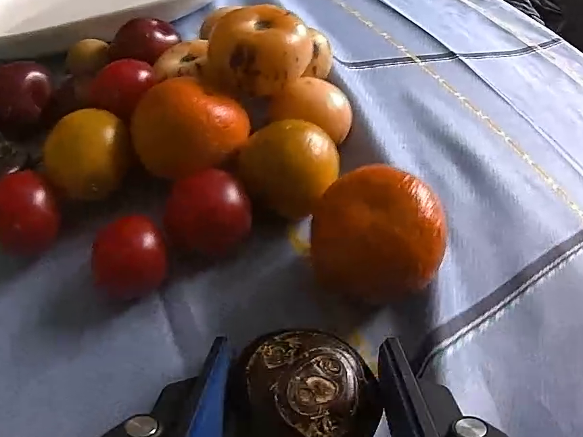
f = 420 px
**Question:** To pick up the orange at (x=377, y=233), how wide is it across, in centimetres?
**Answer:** 4.2 cm.

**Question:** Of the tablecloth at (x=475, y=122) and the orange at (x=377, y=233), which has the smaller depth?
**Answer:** The orange.

